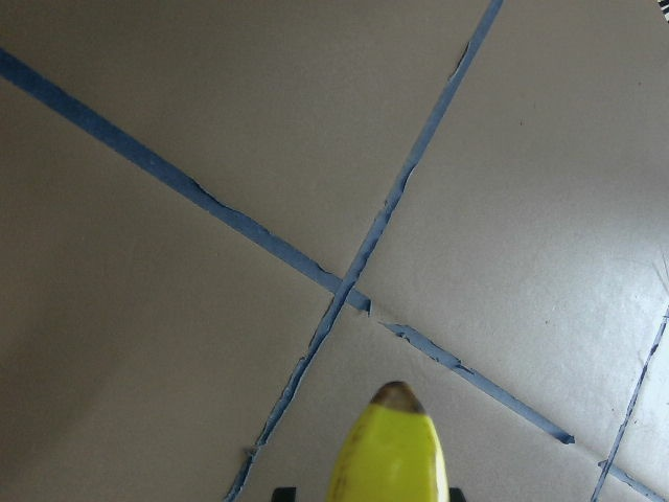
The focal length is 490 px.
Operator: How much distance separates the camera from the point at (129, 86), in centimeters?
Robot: Around 22.9 centimeters.
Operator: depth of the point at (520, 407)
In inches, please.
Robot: I'd say 16.3 inches.
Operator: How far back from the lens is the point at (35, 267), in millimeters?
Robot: It's roughly 216 millimeters from the lens.
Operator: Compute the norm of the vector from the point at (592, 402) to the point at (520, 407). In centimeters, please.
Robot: Close to 11.1 centimeters.
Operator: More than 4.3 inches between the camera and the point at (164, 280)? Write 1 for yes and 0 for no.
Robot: 1
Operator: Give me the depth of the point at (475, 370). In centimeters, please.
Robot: Depth: 37.9 centimeters.
